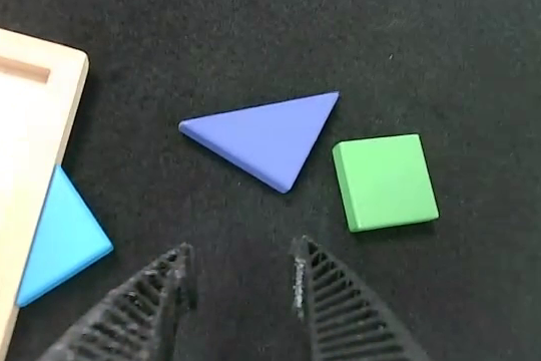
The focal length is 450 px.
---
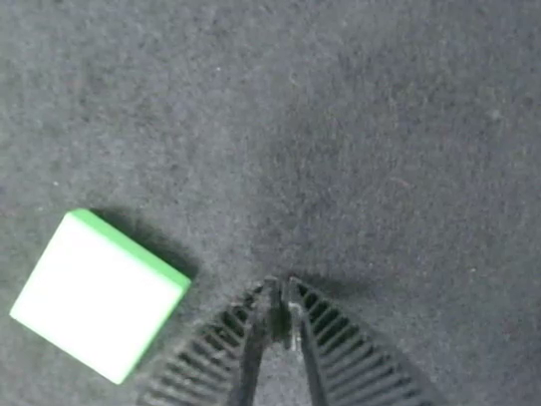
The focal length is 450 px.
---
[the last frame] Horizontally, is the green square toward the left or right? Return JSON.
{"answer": "left"}
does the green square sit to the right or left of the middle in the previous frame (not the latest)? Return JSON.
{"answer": "right"}
